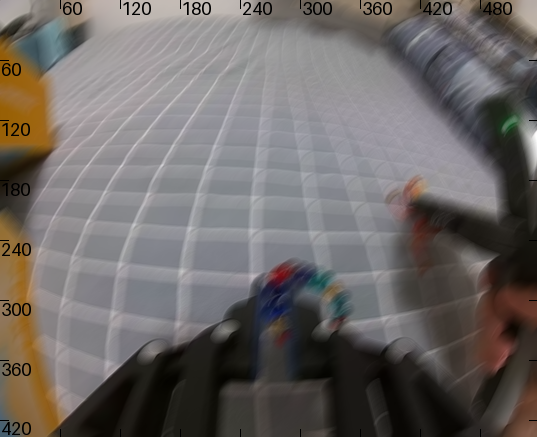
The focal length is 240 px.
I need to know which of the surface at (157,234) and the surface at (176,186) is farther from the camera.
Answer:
surface at (176,186)
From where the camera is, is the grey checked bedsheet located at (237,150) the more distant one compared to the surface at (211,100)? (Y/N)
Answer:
N
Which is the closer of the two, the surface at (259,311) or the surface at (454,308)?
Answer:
surface at (259,311)
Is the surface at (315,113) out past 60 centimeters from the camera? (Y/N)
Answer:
N
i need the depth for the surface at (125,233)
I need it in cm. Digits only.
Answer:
17.0
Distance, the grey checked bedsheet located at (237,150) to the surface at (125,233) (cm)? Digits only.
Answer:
14.8
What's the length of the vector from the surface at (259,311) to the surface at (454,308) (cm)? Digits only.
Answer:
20.2
